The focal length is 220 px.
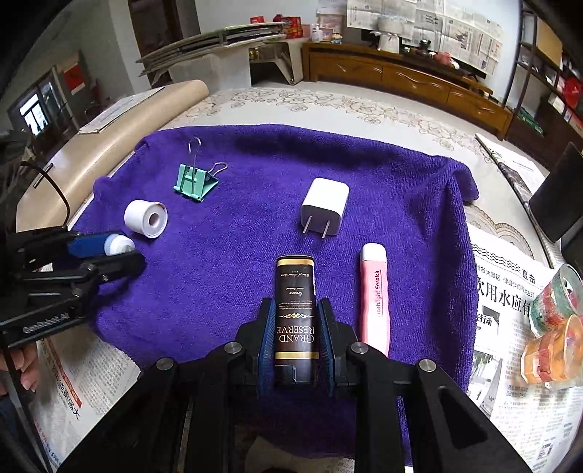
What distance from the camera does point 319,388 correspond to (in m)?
0.10

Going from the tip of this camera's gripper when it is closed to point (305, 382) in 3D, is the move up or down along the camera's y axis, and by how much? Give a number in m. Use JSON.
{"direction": "down", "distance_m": 0.029}

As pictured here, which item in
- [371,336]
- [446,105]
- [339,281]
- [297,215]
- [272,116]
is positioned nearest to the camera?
[371,336]

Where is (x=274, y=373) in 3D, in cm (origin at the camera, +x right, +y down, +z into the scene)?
(-1.1, 6.2, 10.0)

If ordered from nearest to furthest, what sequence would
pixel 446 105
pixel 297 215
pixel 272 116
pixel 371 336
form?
pixel 371 336
pixel 297 215
pixel 272 116
pixel 446 105

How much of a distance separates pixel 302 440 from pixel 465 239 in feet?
0.49

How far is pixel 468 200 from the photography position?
0.556 ft

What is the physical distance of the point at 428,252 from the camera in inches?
5.56

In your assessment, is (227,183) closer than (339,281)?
No

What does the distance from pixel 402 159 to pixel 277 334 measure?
163 mm

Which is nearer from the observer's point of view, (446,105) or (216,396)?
(216,396)

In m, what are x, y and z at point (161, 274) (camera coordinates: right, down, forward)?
(-0.099, 0.019, 0.145)

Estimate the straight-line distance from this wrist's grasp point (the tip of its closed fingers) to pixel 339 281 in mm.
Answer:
31

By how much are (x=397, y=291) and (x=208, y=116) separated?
0.37 metres

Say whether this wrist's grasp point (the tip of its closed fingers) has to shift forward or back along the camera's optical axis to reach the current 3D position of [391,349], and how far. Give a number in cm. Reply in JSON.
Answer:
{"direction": "back", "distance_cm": 1.9}

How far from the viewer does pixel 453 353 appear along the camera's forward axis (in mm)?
85

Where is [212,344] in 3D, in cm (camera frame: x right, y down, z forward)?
(-4.9, 5.6, 11.8)

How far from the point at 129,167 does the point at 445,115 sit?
6.331 ft

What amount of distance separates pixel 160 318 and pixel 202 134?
0.619ft

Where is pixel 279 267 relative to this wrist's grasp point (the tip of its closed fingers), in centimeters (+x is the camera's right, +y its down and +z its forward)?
(-1.1, -2.6, 0.4)

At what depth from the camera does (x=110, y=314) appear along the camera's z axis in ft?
0.41

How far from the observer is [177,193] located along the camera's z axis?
19.1 cm

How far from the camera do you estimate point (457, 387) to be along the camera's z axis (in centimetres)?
4.9

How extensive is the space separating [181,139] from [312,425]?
0.29 metres

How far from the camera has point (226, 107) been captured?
32.2 cm

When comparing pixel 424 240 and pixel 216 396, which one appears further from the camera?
pixel 424 240

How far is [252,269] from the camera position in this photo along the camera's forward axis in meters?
0.14
